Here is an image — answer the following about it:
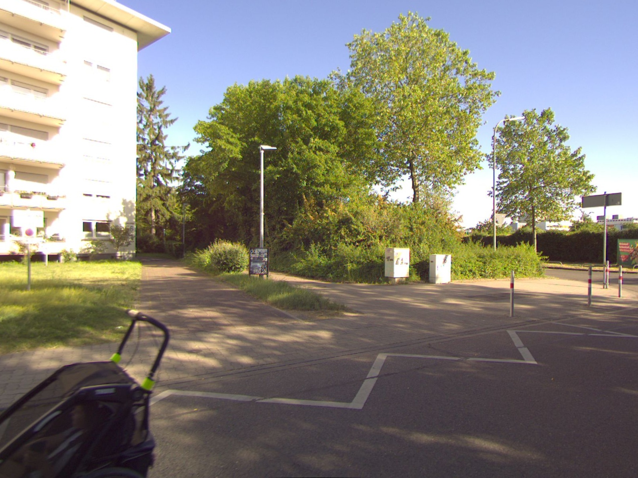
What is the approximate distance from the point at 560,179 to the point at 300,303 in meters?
27.0

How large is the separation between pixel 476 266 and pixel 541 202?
1909cm

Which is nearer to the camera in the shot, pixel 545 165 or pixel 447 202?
pixel 447 202

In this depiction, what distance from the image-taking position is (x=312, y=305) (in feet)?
28.8

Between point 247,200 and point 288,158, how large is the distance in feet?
36.5

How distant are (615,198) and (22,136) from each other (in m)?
32.3

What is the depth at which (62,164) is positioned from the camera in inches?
996

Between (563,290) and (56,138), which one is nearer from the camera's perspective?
(563,290)

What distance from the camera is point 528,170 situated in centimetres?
2816

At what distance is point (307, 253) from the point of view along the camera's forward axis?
60.4ft

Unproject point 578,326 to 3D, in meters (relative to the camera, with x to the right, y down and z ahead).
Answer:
(4.66, 1.52, 7.02)

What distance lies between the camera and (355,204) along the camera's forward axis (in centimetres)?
1862

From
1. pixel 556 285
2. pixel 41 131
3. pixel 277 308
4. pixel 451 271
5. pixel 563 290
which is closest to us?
pixel 277 308

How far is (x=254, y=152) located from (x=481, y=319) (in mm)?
15619

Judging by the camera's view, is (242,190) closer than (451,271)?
No

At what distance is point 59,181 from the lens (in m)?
26.6

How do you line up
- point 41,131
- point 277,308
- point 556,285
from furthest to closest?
point 41,131, point 556,285, point 277,308

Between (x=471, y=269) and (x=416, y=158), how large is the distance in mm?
13210

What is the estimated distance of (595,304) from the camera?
952 cm

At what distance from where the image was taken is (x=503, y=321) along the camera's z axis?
7579mm

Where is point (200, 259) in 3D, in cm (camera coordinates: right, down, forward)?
(-617, 100, 2044)

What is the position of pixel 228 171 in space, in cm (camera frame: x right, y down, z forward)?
(-510, -365, 2222)

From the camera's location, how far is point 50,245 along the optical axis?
23.9 meters
